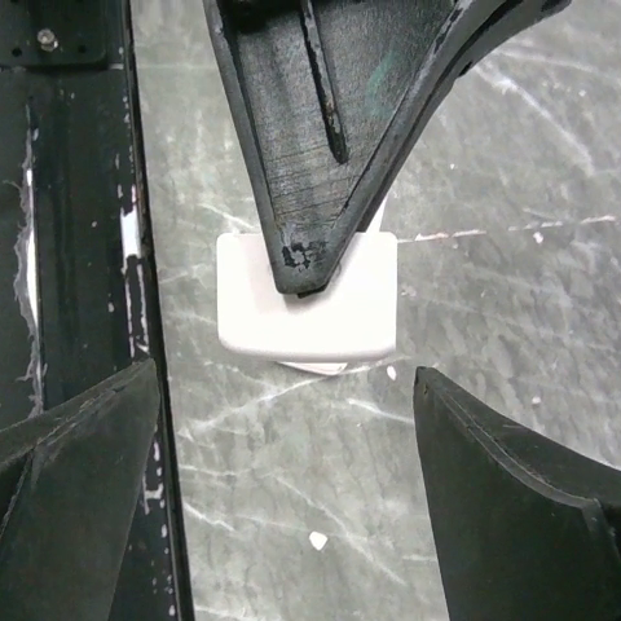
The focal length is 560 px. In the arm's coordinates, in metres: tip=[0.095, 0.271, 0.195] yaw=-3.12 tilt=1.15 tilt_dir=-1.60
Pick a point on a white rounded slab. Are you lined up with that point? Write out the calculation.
White rounded slab: at (305, 311)
Going straight down, the gripper lands at: (261, 428)
Offset right in the picture ≈ 0.005 m
Offset up in the picture ≈ 0.017 m
Picture right, in the arm's axes = (cos(yaw), sin(yaw)) = (cos(-3.12), sin(-3.12)) = (-1.000, -0.022)
Picture up, in the arm's axes = (-sin(yaw), cos(yaw)) = (0.022, -1.000)
Move = offset right × picture right + offset up × picture up = 0.005 × (-1.000, -0.022) + 0.017 × (0.022, -1.000) = (-0.005, -0.017) m
Goal = tip + move = (0.095, 0.271) + (-0.005, -0.017) = (0.090, 0.254) m
Length of the move = √((-0.005)² + (-0.017)²) = 0.018 m
Lined up (within 0.02 m)? 0.018 < 0.02, so yes
